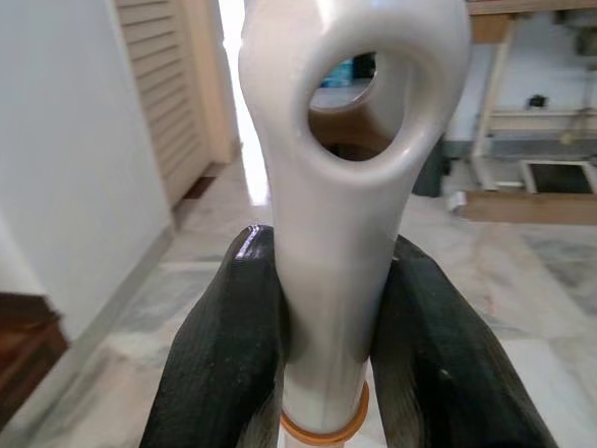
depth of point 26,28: 85.6 cm
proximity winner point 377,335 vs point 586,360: Point 377,335
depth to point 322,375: 8.6 cm
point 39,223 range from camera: 90.9 cm
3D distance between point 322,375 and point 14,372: 100.1 cm
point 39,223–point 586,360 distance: 128.8 cm
